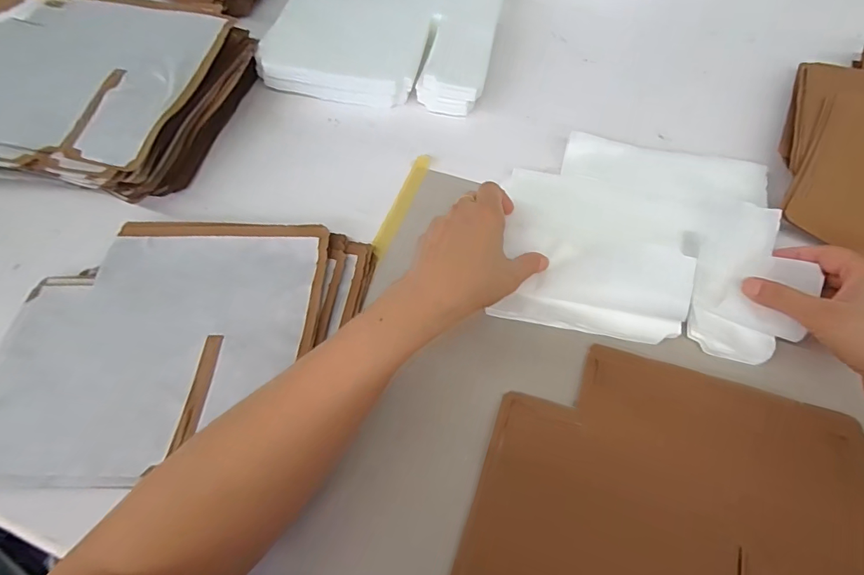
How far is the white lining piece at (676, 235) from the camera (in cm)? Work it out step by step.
Edge pixels: (507, 221), (824, 281)
True span ~ 27.3 cm
Span in the image = sqrt((824 - 507)**2 + (281 - 221)**2) = 323 px
Focal length ~ 460 px
Distance from the camera = focal length * true span / span in the image = 460 * 27.3 / 323 = 38.9 cm
